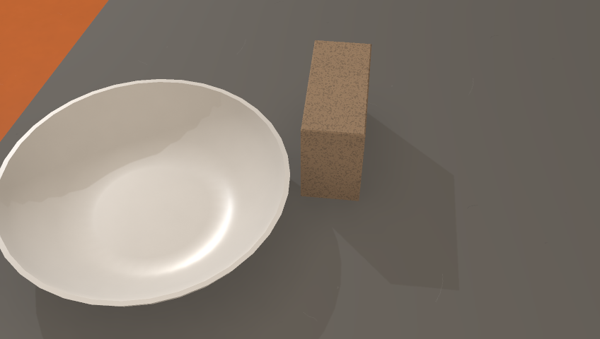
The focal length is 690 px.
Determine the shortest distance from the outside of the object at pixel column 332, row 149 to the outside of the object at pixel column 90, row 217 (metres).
0.007 m.
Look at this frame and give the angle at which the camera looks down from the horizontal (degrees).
49°.
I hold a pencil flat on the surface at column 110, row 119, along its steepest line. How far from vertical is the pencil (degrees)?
46°.
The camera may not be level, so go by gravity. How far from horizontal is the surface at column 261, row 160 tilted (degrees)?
44°.
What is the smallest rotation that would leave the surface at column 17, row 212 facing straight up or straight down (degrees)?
50°.
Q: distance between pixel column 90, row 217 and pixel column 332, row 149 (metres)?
0.158 m.
